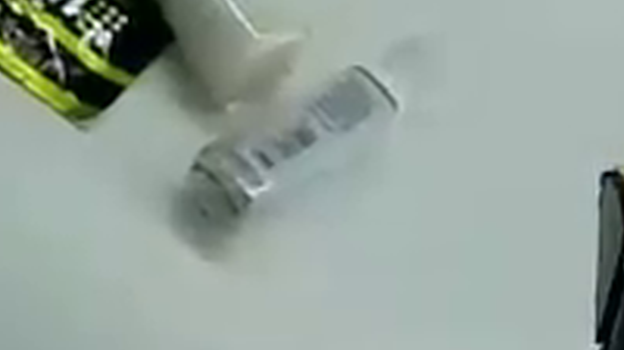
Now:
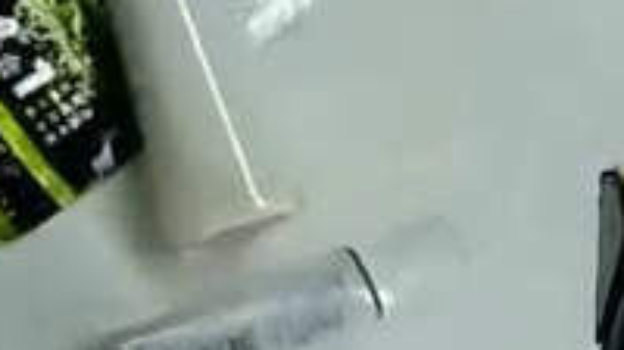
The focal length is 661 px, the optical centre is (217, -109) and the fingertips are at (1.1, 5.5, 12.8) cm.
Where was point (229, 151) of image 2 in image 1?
[246, 1]
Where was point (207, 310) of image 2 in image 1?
[266, 116]
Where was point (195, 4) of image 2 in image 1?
out of view
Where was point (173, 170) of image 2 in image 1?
[203, 36]
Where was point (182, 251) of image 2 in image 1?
[226, 105]
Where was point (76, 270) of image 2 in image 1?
[147, 130]
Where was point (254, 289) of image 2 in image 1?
[291, 109]
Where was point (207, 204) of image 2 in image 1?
[238, 46]
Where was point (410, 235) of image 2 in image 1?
[402, 54]
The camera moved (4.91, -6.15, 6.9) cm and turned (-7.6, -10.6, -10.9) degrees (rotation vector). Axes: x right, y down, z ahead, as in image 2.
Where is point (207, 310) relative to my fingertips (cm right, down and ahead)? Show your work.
Same point in image 1: (266, 116)
Lens distortion: too large to triangulate
Depth ~ 15.9 cm
Right of the camera ~ -0.3 cm
Down from the camera ~ 11.8 cm
Offset = (right, down, depth) - fingertips = (-0.3, 11.8, 15.9) - (1.1, 5.5, 12.8) = (-1.4, 6.3, 3.1) cm
Between the fingers? no
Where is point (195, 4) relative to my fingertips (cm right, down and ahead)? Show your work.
Same point in image 1: out of view, so can't triangulate
Depth ~ 21.0 cm
Right of the camera = (x - centre x) * depth / focal length = (195 - 217) * 21.0 / 661 = -0.7 cm
Down from the camera = (y - centre y) * depth / focal length = (4 - (-109)) * 21.0 / 661 = 3.6 cm
Offset = (right, down, depth) - fingertips = (-0.7, 3.6, 21.0) - (1.1, 5.5, 12.8) = (-1.8, -1.9, 8.2) cm
Between the fingers? no
